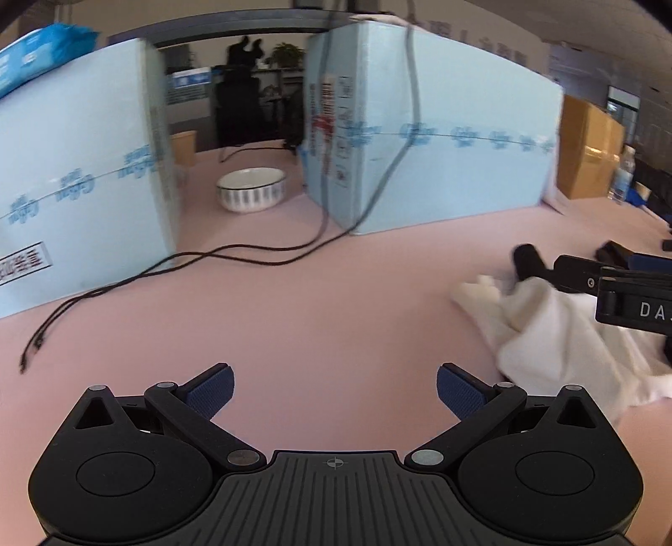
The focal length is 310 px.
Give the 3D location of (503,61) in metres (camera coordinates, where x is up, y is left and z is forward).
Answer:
(0.343, -0.250, 0.324)

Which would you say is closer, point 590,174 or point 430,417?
point 430,417

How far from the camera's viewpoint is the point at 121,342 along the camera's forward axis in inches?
10.11

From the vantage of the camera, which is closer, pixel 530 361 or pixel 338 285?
pixel 530 361

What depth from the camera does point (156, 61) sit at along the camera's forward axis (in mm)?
251

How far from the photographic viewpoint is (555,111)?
1.401 feet

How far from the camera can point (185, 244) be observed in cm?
39.8

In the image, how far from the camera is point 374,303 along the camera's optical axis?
12.30 inches

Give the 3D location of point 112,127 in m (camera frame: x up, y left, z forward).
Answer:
(0.166, 0.226, 0.226)

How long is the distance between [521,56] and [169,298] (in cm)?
568.0

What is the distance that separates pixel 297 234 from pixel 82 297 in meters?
0.30

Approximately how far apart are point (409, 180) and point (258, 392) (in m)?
0.32

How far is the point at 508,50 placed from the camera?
316.6 centimetres

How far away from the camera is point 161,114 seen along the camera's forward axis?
294mm

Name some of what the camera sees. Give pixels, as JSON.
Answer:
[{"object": "white cloth", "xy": [559, 336]}]

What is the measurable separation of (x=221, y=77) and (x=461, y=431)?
11.814 feet

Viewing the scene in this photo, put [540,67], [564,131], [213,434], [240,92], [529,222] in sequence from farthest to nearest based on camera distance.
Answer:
[540,67]
[240,92]
[564,131]
[529,222]
[213,434]

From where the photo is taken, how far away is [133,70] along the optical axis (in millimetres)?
199
